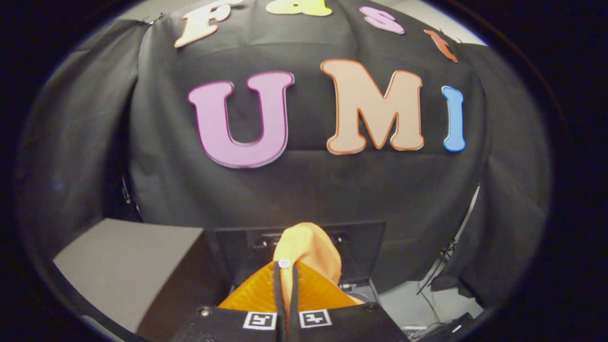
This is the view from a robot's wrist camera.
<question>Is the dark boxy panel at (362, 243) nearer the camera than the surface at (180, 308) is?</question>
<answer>No.</answer>
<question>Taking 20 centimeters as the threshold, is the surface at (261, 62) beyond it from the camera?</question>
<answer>Yes.</answer>
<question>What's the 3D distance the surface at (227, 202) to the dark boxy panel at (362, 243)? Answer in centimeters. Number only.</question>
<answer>41.5</answer>
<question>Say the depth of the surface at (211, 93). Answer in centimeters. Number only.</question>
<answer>42.8</answer>
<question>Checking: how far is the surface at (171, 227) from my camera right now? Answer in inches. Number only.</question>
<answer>11.4</answer>
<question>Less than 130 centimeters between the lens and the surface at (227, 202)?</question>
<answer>Yes.</answer>
